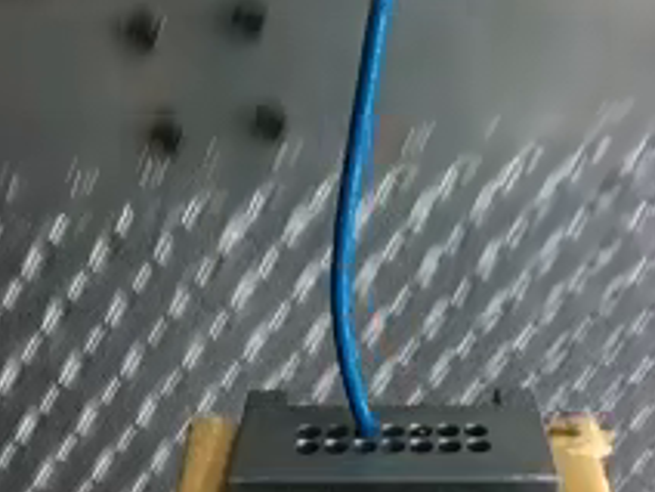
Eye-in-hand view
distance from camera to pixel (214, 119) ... 0.280 m
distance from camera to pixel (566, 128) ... 0.286 m
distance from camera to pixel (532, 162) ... 0.290 m
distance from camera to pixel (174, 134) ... 0.281 m
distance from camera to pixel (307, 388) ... 0.317 m
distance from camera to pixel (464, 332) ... 0.312 m
